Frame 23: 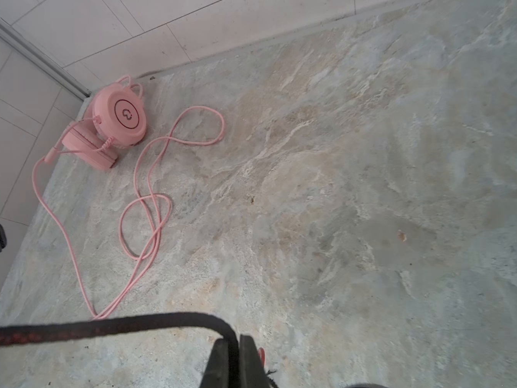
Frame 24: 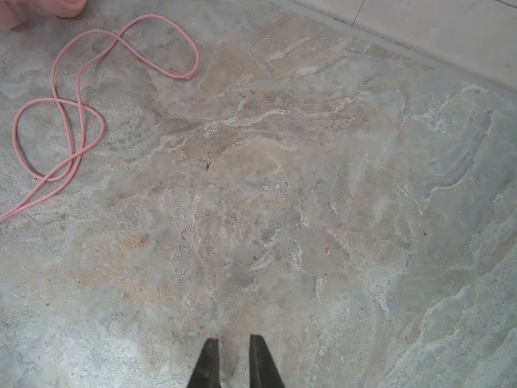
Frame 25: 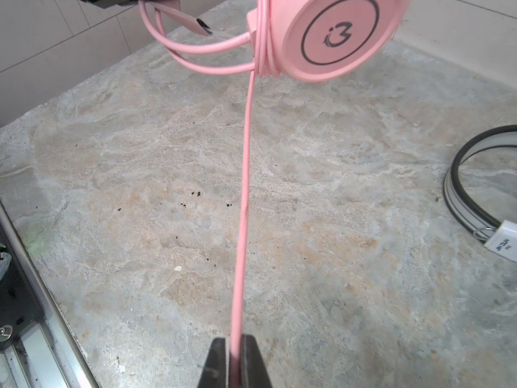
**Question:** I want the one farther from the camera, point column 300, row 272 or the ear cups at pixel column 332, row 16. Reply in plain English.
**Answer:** The farther one is point column 300, row 272.

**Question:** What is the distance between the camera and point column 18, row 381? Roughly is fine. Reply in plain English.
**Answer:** Roughly 239 mm.

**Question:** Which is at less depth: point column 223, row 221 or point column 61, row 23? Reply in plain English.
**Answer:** The nearer one is point column 223, row 221.

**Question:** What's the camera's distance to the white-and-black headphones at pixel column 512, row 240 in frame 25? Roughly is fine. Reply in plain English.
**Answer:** The camera is 302 mm from the white-and-black headphones at pixel column 512, row 240 in frame 25.

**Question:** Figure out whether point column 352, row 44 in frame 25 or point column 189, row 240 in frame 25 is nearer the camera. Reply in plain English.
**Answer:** It looks like point column 352, row 44 in frame 25 is nearer.

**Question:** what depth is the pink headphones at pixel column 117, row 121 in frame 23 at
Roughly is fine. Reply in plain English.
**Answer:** It's roughly 452 mm from the lens.

